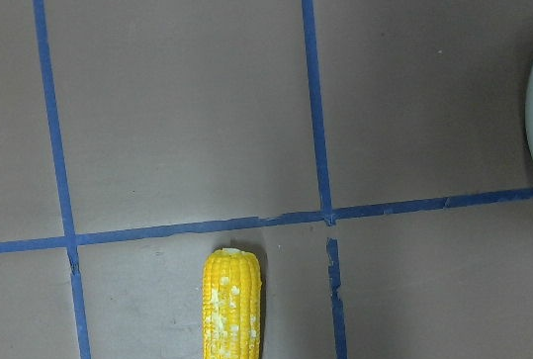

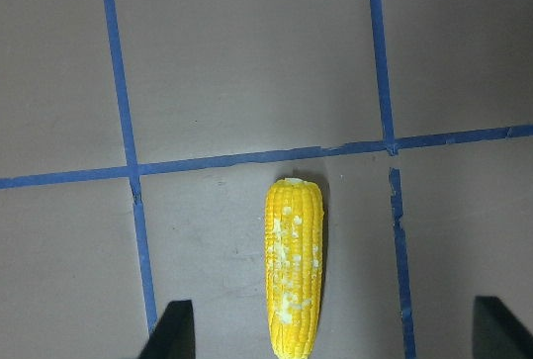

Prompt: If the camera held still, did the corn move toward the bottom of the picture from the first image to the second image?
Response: no

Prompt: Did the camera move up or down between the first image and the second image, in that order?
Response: down

